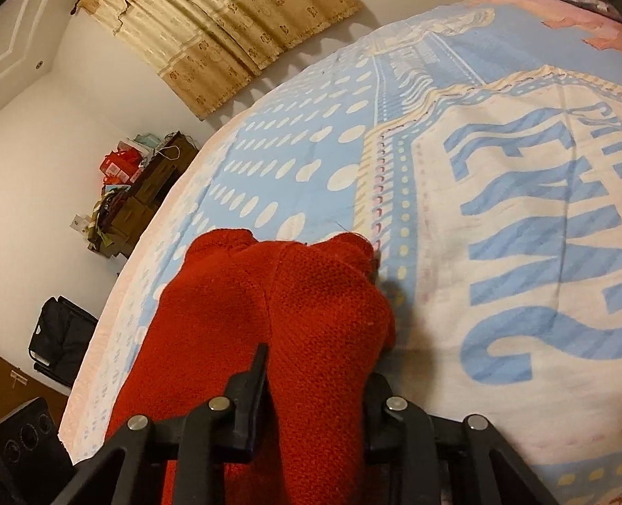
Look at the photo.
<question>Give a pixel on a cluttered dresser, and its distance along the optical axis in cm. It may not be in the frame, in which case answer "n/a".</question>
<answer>(137, 187), 175.4 cm</answer>
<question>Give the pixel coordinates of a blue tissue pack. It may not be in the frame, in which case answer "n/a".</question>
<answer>n/a</answer>
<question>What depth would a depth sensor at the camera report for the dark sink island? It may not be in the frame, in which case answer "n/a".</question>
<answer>n/a</answer>
